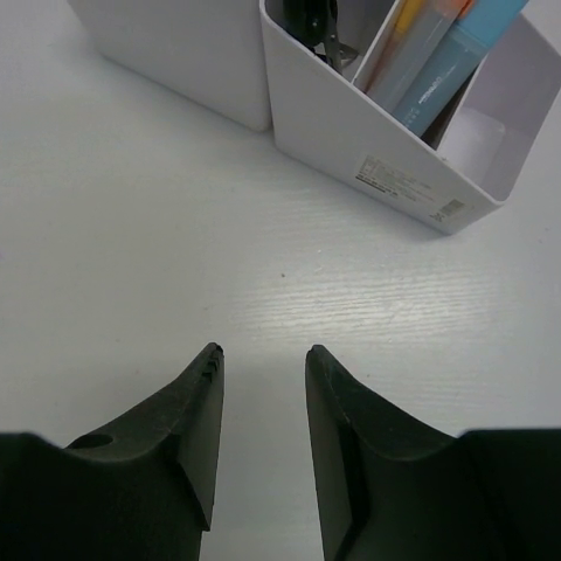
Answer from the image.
how far left or right do the fingers have to go to be in line with the blue-capped bottle at (478,28)
Answer in mm.
Answer: 101 millimeters to the right
How much do the fingers need to go left or right to get in line with the organizer at (330,127)? Answer in mm.
Answer: 36 millimeters to the right
how far in front of the tool tip is the blue-capped bottle at (478,28), along the approach
Answer in mm.
Answer: 149 millimeters
Suppose you drive the end effector forward by 100 millimeters. Would you still come up short of the organizer at (330,127)?
Answer: yes
